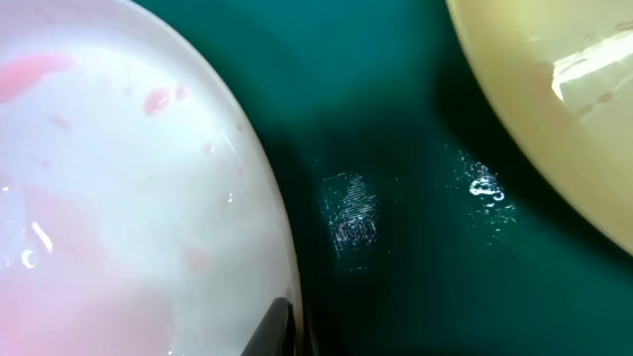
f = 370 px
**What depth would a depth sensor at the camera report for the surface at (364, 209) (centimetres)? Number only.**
9.8

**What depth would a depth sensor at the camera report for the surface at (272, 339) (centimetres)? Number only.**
6.9

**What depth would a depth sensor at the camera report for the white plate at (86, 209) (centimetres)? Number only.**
11.8

